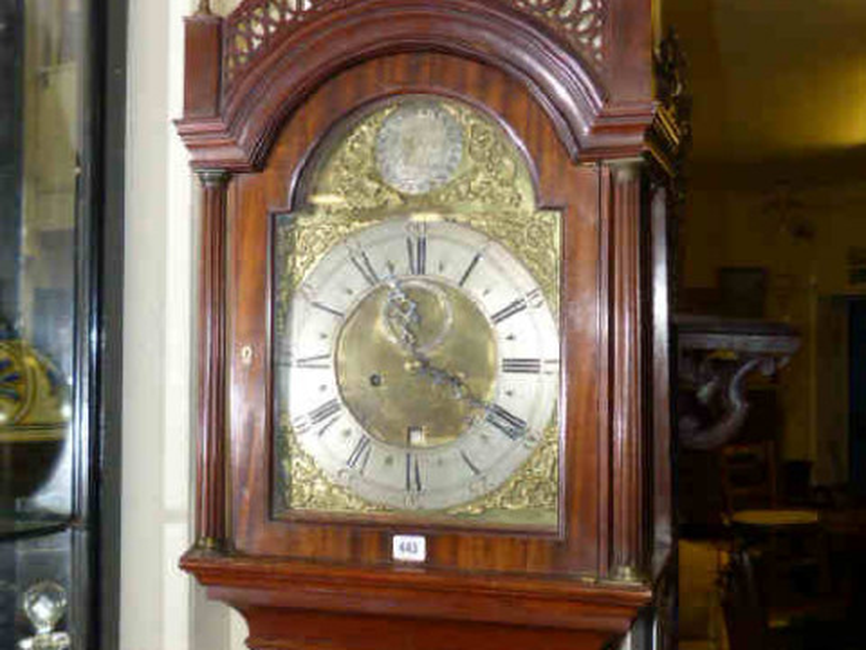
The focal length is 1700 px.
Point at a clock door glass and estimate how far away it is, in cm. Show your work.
Location: (419, 327)
Endpoints: (415, 96), (419, 515)
Size in pixels = √((419 − 415)² + (515 − 96)²) = 419 px
Physical size ≈ 43.1 cm
Depth = focal length × physical size ÷ size in pixels = 1700 × 43.1 ÷ 419 = 174.9 cm
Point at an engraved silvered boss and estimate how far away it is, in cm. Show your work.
Location: (419, 147)
Endpoints: (397, 190), (441, 103)
Size in pixels = √((441 − 397)² + (190 − 103)²) = 97 px
Physical size ≈ 10.0 cm
Depth = focal length × physical size ÷ size in pixels = 1700 × 10.0 ÷ 97 = 175.3 cm
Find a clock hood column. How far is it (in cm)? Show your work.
Location: (213, 365)
Endpoints: (210, 549), (213, 170)
Size in pixels = √((213 − 210)² + (549 − 170)²) = 379 px
Physical size ≈ 40.0 cm
Depth = focal length × physical size ÷ size in pixels = 1700 × 40.0 ÷ 379 = 179.4 cm
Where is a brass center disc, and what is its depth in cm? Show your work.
Location: (415, 362)
Endpoints: (412, 446), (419, 278)
Size in pixels = √((419 − 412)² + (446 − 278)²) = 168 px
Physical size ≈ 17.3 cm
Depth = focal length × physical size ÷ size in pixels = 1700 × 17.3 ÷ 168 = 175.1 cm
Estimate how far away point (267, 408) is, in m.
1.785
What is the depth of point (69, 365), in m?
1.926
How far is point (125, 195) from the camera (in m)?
1.961
